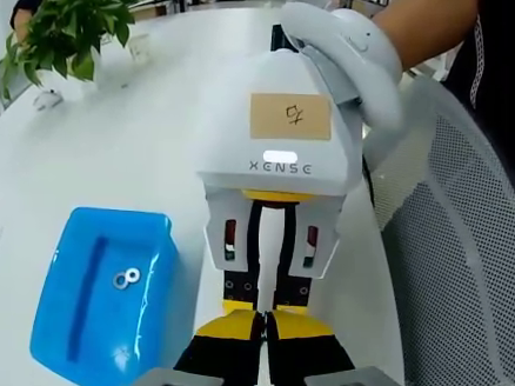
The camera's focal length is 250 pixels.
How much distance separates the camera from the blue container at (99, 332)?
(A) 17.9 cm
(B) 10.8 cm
(A)
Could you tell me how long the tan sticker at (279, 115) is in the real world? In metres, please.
0.026 m
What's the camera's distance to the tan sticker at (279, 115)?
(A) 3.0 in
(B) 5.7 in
(A)
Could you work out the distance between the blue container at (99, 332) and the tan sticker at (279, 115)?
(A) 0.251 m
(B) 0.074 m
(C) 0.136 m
(A)
